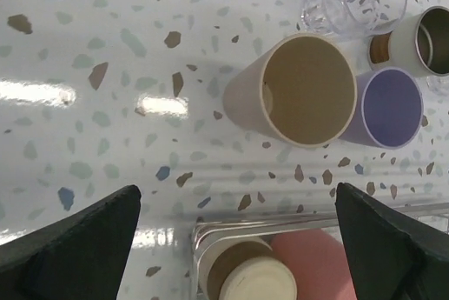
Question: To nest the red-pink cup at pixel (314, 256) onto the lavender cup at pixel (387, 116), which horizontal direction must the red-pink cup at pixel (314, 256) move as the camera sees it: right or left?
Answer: right

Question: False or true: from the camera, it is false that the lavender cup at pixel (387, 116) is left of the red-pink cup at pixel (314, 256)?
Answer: true

